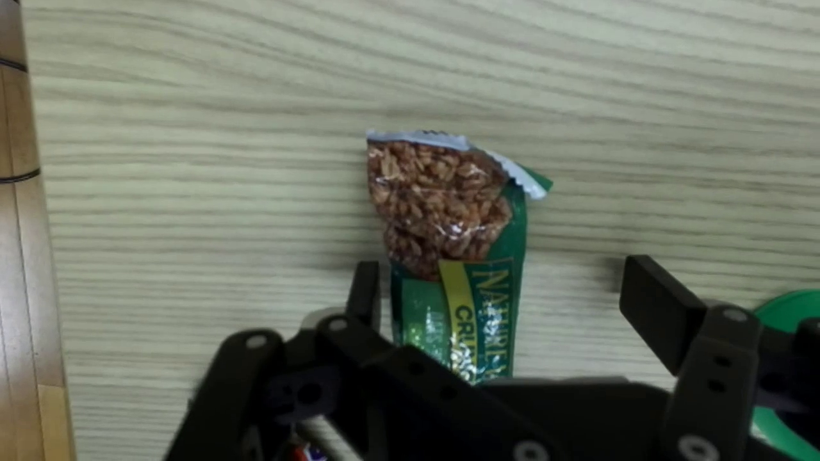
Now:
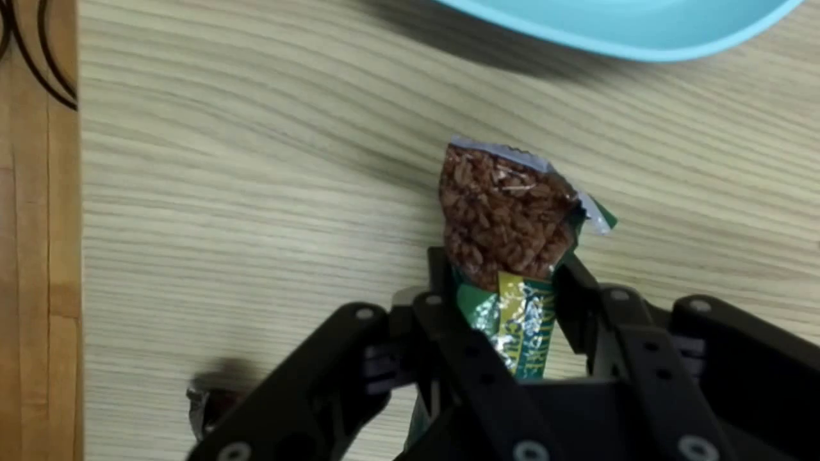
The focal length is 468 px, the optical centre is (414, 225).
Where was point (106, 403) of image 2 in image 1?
[98, 429]
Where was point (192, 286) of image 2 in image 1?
[179, 262]
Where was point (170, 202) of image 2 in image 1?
[140, 154]
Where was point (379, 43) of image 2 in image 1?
out of view
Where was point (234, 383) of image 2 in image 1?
hidden
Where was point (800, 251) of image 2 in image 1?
out of view
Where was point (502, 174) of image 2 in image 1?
moved
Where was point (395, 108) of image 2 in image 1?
out of view
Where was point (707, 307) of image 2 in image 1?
on the gripper
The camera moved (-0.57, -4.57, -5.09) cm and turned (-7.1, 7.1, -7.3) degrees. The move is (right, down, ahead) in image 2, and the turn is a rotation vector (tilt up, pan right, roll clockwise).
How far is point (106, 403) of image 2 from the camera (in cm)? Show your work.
In image 1: (98, 429)
Lens distortion: small
Without the rotation = (98, 429) rotated by (7.1, -7.1, 7.3) degrees = (0, 333)
Parallax in x = 0 - 106 = -106 px
Pixels from centre = 0 - 414 = -414 px
Depth = (focal length · move right - pixels from centre · move ahead) / parallax = (468 · (-0.57) - (-414) · (-5.09)) / (-106) = (-266.76 - 2107.26) / (-106) = -2374.02 / (-106) = 22.4 cm
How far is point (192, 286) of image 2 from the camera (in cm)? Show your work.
In image 1: (179, 262)
Lens distortion: small
Without the rotation = (179, 262) rotated by (7.1, -7.1, 7.3) degrees = (101, 168)
Parallax in y = 168 - 286 = -118 px
Pixels from centre = 168 - 225 = -57 px
Depth = (focal length · move down - pixels from centre · move ahead) / parallax = (468 · (-4.57) - (-57) · (-5.09)) / (-118) = (-2138.76 - 290.13) / (-118) = -2428.89 / (-118) = 20.6 cm
